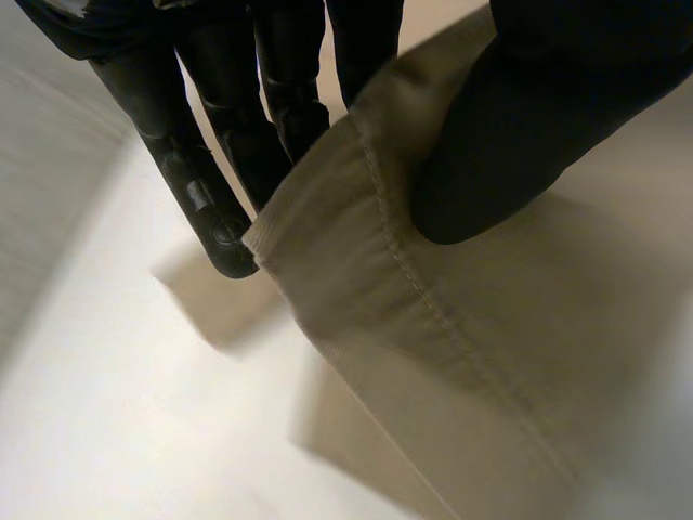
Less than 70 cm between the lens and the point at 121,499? Yep
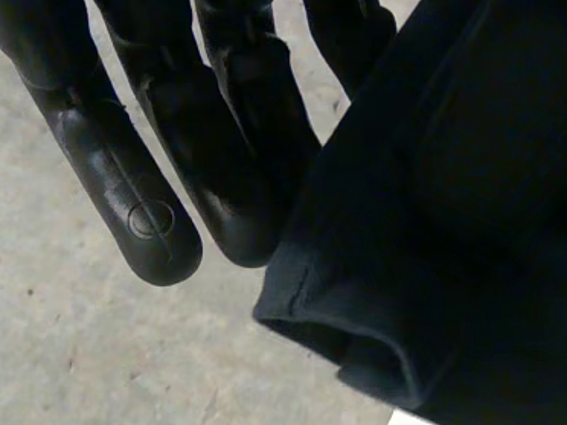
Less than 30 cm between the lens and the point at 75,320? Nope
